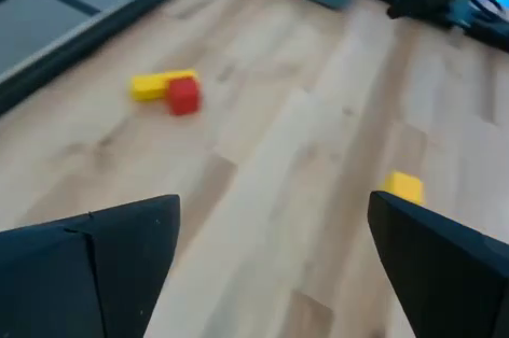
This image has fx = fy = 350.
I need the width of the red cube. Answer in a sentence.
For the red cube, the width is 37 mm.

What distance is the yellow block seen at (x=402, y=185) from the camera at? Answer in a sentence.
The distance between the camera and the yellow block seen at (x=402, y=185) comes out to 340 mm.

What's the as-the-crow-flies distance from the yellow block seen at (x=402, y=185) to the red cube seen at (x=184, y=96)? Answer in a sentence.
From the yellow block seen at (x=402, y=185) to the red cube seen at (x=184, y=96) it is 236 mm.

